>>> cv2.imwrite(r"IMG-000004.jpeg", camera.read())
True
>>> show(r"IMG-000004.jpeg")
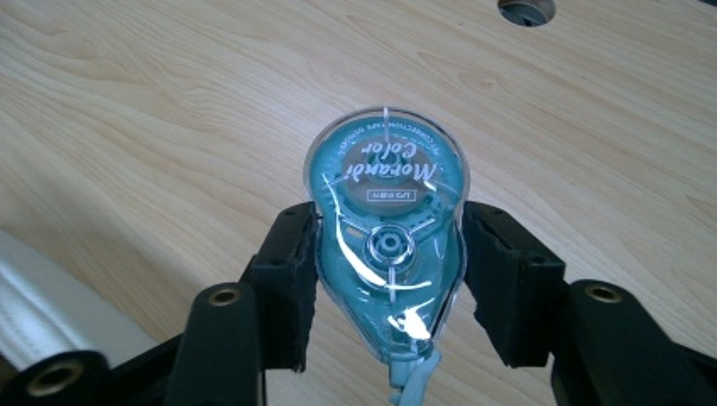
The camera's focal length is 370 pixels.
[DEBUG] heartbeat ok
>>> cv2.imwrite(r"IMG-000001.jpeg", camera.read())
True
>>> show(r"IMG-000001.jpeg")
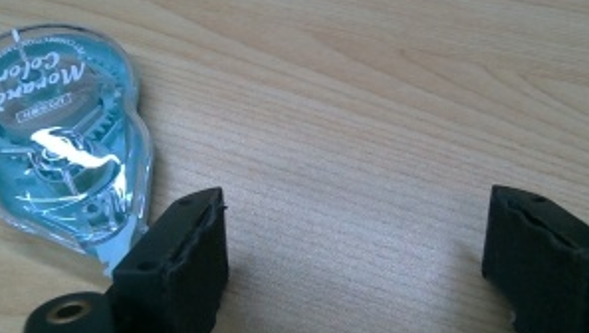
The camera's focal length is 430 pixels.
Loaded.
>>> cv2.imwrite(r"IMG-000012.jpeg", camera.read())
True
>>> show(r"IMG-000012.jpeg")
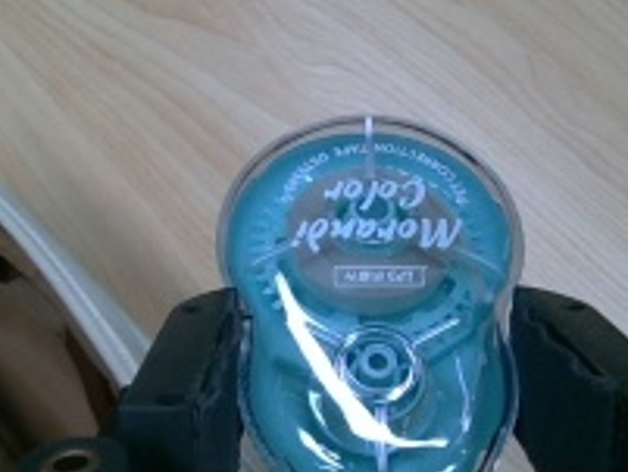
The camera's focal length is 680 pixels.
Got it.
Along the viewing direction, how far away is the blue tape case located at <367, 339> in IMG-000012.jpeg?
Approximately 9 cm.

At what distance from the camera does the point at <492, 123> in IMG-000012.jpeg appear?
The point at <492, 123> in IMG-000012.jpeg sits about 31 cm away.

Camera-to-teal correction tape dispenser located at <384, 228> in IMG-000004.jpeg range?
Depth: 9 cm.

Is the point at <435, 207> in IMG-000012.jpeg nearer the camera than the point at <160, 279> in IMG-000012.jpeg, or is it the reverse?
Pretty sure it's the point at <435, 207> in IMG-000012.jpeg.

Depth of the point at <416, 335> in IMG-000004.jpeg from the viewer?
8 cm.

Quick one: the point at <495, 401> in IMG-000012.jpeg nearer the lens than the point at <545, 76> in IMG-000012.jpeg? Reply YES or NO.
YES

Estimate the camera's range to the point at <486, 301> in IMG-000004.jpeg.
The camera is 8 cm from the point at <486, 301> in IMG-000004.jpeg.

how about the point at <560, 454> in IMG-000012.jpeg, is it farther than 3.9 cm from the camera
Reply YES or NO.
YES

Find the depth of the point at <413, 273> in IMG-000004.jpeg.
It's roughly 9 cm from the lens.

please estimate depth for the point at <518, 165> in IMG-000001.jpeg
I'd estimate 12 cm.

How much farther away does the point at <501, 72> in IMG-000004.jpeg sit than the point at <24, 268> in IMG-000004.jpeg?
That's about 6 cm.

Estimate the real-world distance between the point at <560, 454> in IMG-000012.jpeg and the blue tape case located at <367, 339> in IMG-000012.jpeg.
Looks like 3 cm.

